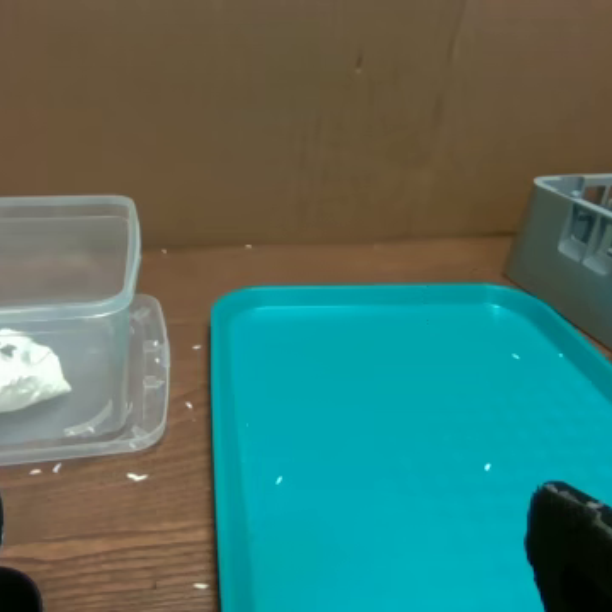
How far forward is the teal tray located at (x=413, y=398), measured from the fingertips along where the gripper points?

Still 25.6 centimetres.

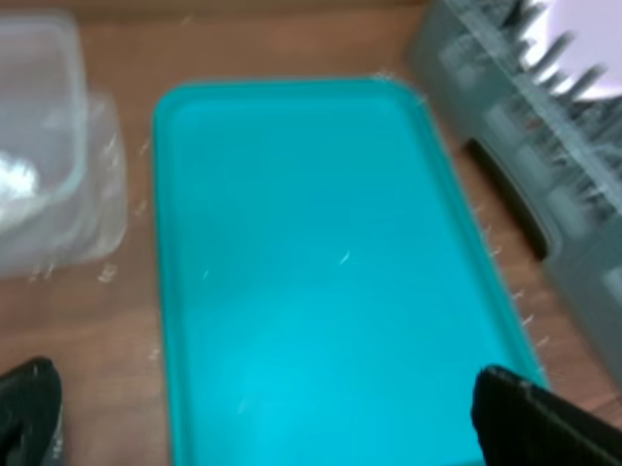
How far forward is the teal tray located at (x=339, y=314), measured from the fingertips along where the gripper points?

Still 23.8 centimetres.

